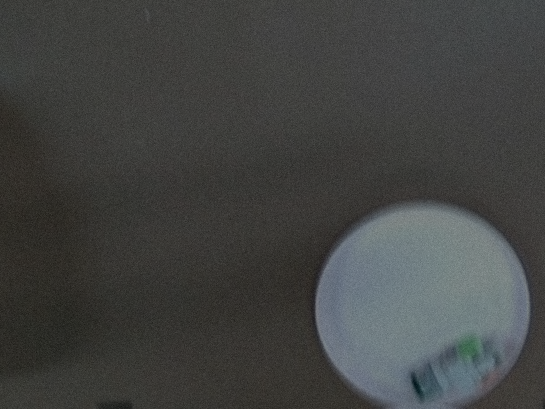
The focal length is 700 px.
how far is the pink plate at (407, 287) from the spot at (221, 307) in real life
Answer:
~0.167 m
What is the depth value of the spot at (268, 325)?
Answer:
~0.635 m
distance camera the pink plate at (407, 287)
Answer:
~0.602 m
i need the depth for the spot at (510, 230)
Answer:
~0.582 m
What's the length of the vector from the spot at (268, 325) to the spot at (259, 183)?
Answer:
~0.128 m
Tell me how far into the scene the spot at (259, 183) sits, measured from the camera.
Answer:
~0.611 m
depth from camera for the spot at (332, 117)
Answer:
~0.589 m
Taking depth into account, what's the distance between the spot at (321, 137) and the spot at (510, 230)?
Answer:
~0.182 m
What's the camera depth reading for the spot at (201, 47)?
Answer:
~0.595 m
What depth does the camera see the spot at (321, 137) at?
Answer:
~0.594 m
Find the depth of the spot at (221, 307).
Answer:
~0.639 m
